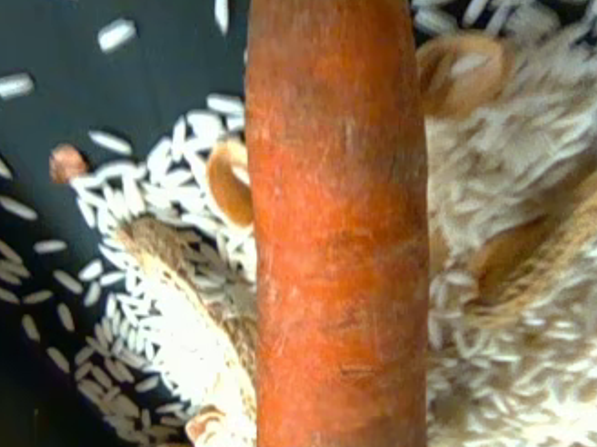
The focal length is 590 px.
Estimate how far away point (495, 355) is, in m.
0.119
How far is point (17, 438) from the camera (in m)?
0.122
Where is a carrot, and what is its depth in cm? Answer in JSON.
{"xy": [333, 97], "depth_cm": 7.3}
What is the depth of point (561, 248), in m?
0.105
